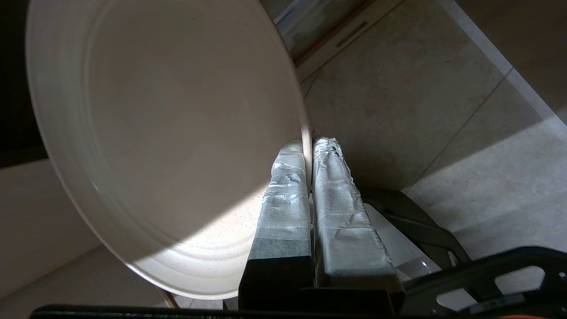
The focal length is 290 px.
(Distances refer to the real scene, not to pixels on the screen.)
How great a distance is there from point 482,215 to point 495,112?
0.741 feet

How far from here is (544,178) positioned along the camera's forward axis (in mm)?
561

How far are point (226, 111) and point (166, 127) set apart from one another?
0.052 m

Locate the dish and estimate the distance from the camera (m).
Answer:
(168, 133), 0.193 m

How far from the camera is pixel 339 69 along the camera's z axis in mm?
673

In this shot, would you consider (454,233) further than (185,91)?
Yes

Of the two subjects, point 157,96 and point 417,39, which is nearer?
point 157,96

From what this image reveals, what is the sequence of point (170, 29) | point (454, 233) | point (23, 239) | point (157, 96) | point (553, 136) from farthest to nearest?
1. point (454, 233)
2. point (553, 136)
3. point (23, 239)
4. point (157, 96)
5. point (170, 29)

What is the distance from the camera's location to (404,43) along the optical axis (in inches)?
23.72

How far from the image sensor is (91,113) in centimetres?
19.6

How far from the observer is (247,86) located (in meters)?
0.150

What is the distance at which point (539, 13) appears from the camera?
0.502 metres

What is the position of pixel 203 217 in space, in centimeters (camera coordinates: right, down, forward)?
(-5.4, 3.7, 19.0)

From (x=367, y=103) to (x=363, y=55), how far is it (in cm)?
10.7

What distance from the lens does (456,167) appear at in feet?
2.036

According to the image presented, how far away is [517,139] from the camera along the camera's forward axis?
56.1cm

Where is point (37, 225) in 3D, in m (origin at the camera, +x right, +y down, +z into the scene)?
(-0.342, 0.089, 0.391)

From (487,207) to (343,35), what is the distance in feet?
1.573
